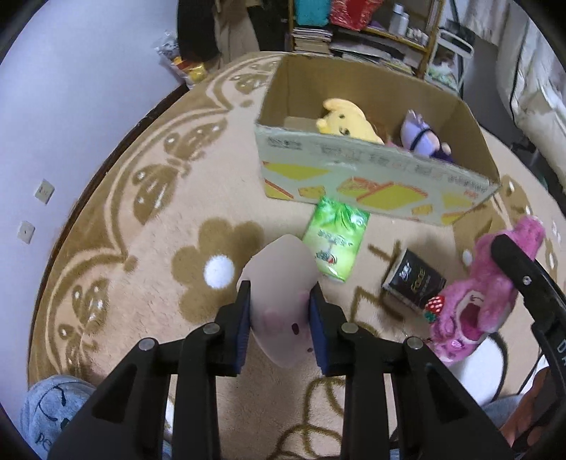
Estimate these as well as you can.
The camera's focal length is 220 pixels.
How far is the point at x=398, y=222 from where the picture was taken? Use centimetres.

24 centimetres.

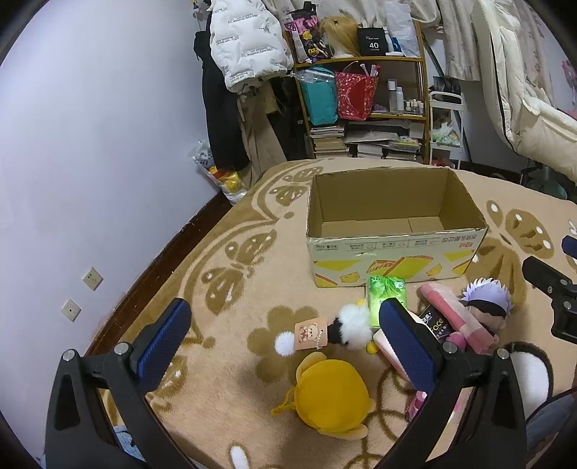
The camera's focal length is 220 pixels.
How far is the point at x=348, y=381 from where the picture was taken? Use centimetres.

19 centimetres.

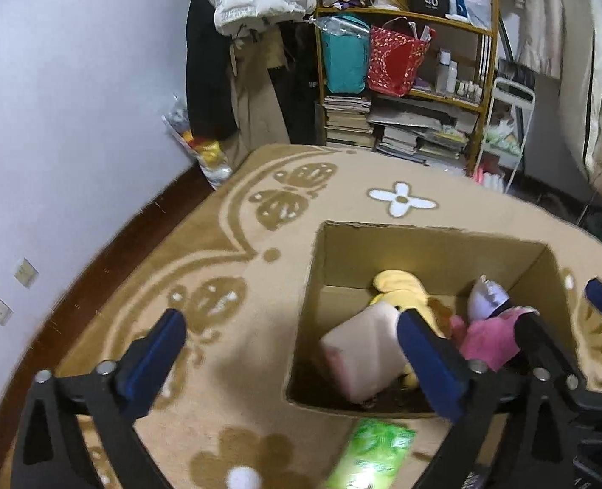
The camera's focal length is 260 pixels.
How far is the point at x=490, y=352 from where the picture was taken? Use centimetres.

15 centimetres.

